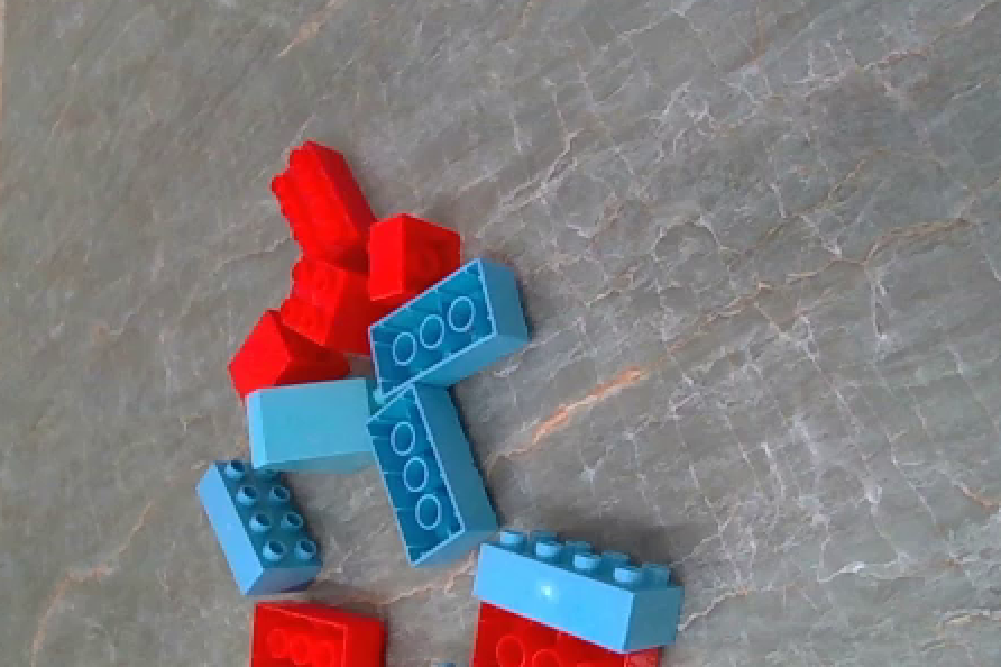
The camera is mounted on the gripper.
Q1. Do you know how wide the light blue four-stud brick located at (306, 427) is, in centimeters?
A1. 4.5

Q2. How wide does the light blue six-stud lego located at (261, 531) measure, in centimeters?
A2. 3.6

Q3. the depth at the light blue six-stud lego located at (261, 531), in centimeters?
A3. 38.5

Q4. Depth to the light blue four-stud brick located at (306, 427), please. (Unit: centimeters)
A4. 35.6

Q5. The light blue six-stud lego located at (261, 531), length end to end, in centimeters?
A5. 6.7

